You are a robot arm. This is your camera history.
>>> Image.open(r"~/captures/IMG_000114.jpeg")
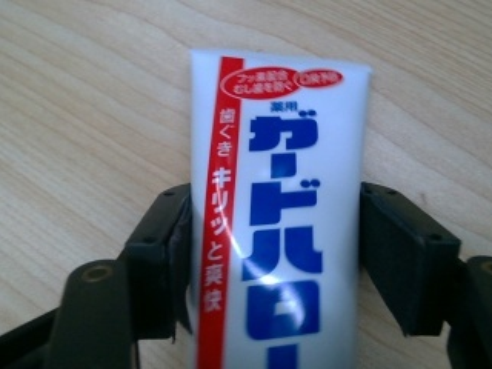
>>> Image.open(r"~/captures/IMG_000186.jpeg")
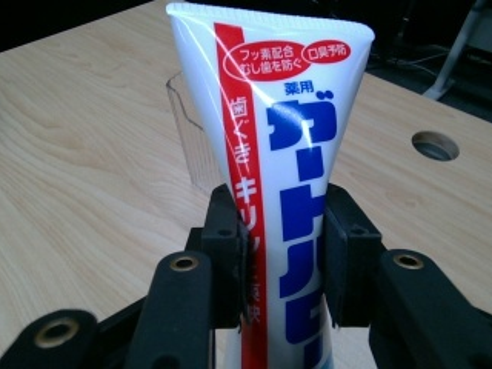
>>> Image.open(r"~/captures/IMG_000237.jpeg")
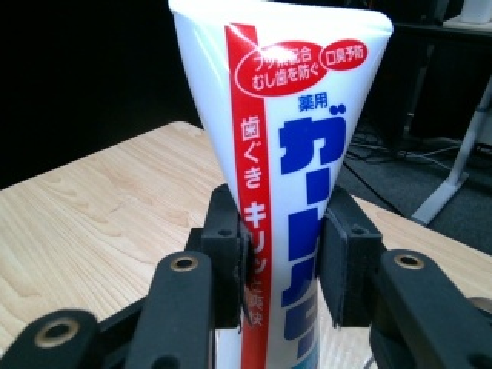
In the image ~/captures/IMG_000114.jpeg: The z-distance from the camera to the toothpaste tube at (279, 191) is 8.2 cm.
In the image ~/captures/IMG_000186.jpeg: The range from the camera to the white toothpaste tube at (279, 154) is 7.9 cm.
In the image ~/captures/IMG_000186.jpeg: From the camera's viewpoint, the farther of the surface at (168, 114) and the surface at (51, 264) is the surface at (168, 114).
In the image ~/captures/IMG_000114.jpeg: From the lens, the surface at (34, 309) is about 10.7 cm away.
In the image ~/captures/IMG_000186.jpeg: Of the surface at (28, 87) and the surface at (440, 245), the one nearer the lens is the surface at (440, 245).
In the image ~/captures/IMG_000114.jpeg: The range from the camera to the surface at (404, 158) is 11.4 cm.
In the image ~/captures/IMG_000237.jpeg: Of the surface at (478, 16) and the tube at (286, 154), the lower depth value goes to the tube at (286, 154).
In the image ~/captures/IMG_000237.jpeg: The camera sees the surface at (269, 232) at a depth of 8.1 cm.
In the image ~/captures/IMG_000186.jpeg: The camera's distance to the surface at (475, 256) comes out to 26.9 cm.
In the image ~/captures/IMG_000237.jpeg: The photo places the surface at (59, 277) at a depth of 33.3 cm.
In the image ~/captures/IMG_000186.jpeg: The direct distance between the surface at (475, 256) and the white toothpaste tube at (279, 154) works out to 27.0 cm.
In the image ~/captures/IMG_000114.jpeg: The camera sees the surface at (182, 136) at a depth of 11.6 cm.
